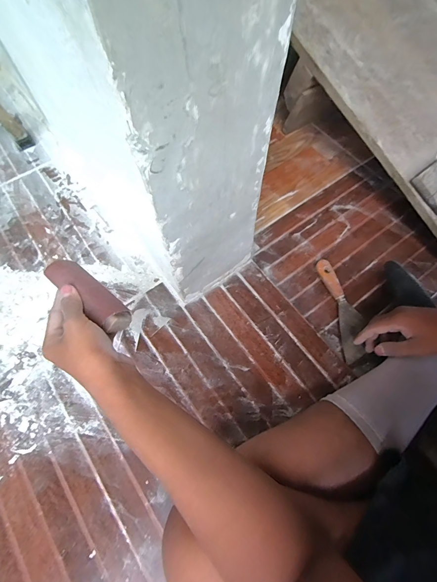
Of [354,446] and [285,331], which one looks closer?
[354,446]

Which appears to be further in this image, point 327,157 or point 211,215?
point 327,157

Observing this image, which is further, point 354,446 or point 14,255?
point 14,255

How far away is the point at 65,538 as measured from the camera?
1.234ft

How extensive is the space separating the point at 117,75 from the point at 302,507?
40.6 cm

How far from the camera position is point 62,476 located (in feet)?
1.328

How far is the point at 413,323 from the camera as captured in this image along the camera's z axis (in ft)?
1.323

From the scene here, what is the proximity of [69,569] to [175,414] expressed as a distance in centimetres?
28.5

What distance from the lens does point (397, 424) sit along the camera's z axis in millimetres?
360

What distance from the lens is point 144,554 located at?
36.8 centimetres

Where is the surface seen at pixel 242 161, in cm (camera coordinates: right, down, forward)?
(2.6, -13.9, 30.4)

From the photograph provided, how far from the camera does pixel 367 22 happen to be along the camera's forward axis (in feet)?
1.959

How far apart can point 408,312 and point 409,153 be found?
1.143 ft

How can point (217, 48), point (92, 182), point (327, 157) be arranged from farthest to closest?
point (327, 157) → point (92, 182) → point (217, 48)

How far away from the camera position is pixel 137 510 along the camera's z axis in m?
0.389

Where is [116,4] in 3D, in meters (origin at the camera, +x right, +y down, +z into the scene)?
(-0.051, -0.144, 0.142)

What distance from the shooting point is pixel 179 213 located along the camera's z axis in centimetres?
30.0

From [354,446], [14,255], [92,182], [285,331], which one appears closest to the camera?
[354,446]

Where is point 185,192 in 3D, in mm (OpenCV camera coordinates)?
(-33, -98, 282)

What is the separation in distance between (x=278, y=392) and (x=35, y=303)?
0.446 m

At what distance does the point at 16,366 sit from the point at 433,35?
107.7 cm

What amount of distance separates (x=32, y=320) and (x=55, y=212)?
234 millimetres

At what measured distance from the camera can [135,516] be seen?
0.387 meters
